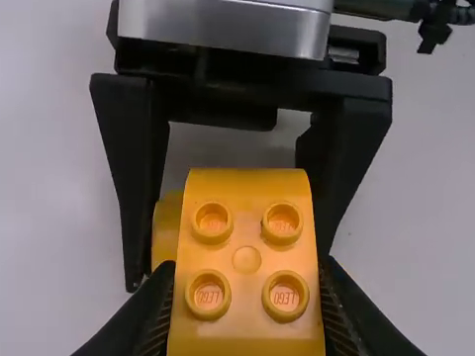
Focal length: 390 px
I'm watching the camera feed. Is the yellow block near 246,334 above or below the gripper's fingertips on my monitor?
In the image, the yellow block near 246,334 is below the gripper's fingertips.
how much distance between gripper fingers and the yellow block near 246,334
It's 0.7 inches.
